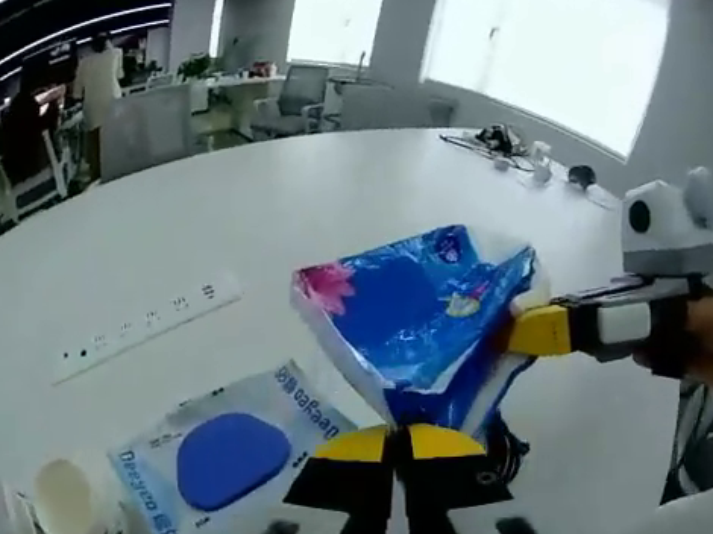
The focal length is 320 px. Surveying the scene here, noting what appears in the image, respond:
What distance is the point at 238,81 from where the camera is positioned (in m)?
2.608

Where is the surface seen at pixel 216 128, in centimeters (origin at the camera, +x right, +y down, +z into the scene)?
(-206.5, -198.1, 399.1)

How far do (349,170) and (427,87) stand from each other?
81.21 inches

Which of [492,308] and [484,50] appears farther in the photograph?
[484,50]

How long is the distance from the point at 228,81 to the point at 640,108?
3411mm

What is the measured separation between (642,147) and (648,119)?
0.197 meters

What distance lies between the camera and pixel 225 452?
22.3cm

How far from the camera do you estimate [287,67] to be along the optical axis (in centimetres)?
378.1

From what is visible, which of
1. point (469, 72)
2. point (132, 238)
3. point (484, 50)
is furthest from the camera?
point (469, 72)

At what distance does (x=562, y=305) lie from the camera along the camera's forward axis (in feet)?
0.520

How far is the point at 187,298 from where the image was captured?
37.8cm

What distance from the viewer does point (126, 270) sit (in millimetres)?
403

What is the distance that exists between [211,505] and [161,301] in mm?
270

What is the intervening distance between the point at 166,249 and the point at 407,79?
262.8 cm

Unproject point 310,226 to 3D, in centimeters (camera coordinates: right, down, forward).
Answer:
(-7.9, -6.8, 53.8)

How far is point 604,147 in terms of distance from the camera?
4.793 feet

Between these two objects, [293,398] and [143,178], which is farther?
[143,178]

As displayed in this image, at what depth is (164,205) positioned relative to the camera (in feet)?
1.848

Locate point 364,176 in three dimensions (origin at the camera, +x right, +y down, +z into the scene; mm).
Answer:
(17, -214, 742)

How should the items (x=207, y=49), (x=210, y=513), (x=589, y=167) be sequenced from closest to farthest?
(x=210, y=513) → (x=589, y=167) → (x=207, y=49)

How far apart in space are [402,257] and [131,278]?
1.422 feet

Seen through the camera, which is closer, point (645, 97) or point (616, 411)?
point (616, 411)

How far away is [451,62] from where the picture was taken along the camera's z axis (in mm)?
2103
